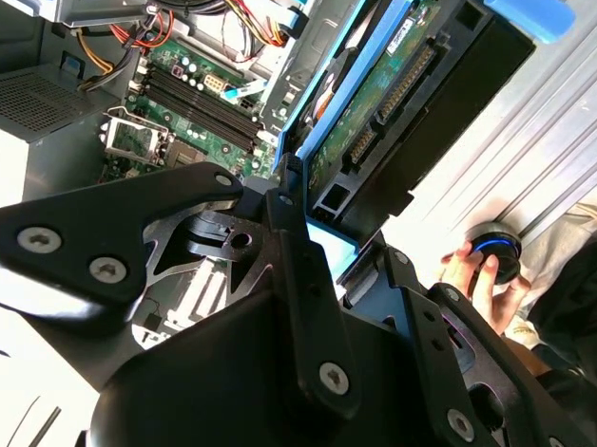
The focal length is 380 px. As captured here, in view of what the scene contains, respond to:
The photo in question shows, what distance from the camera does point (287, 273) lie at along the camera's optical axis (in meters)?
0.082

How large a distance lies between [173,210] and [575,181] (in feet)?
1.608

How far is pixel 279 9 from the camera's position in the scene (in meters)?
0.204

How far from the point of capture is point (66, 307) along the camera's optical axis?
6.2 cm

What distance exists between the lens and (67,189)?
1.364ft

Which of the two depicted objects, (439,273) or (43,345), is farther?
(439,273)

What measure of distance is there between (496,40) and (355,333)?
82 millimetres

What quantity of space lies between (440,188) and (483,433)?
0.420m

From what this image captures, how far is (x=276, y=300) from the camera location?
81 mm

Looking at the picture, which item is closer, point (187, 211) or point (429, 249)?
point (187, 211)

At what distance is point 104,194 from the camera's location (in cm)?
8.3

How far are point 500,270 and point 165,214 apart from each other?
456 millimetres

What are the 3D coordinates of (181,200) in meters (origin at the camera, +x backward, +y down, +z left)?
(-0.093, -0.006, 0.029)

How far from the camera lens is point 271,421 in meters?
0.060

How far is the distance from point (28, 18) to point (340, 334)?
0.472 m

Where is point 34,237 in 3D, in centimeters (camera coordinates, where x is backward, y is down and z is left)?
(-6.5, 0.3, 4.7)

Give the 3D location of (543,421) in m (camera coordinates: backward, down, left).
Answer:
(-0.081, 0.043, -0.053)

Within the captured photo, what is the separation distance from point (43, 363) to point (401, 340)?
0.238 feet

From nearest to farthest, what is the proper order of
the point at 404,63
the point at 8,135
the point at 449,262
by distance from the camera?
1. the point at 404,63
2. the point at 8,135
3. the point at 449,262

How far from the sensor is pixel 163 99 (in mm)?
414

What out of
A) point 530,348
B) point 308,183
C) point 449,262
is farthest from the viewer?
point 530,348

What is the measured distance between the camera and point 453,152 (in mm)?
433
